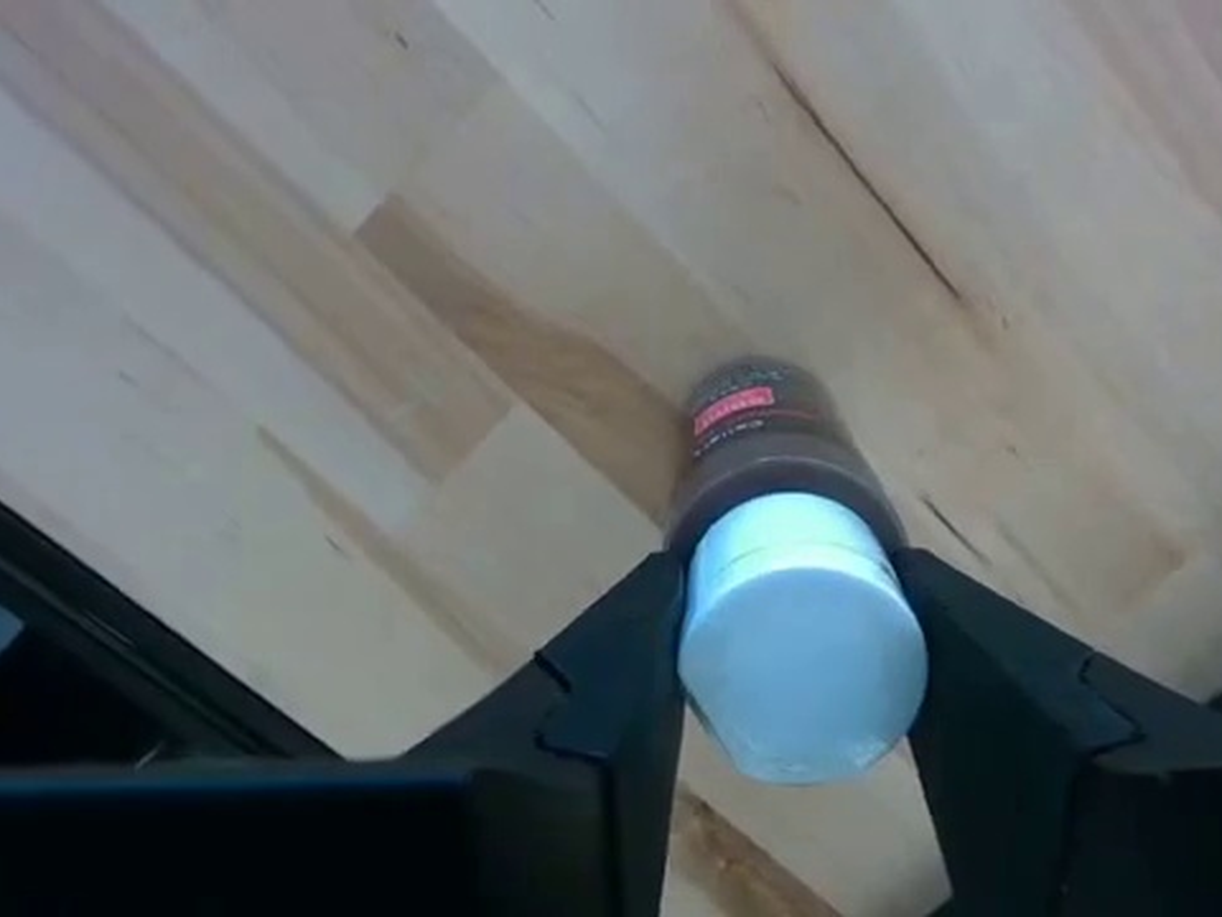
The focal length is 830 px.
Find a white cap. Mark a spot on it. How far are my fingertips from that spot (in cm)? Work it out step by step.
Where the fingertips would meet: pixel (806, 596), depth ≈ 10.9 cm
White cap: pixel (800, 638), depth ≈ 8.7 cm
Forward = object depth - fingertip depth = 8.7 - 10.9 = -2.2 cm
Right of the fingertips ≈ -0.3 cm
Down from the fingertips ≈ 0.1 cm
Total distance = √(forward² + right² + down²) = √((-2.2)² + (-0.3)² + 0.1²) = 2.2 cm
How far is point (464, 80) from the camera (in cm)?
15.9
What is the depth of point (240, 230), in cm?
16.5
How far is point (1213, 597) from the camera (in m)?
0.20
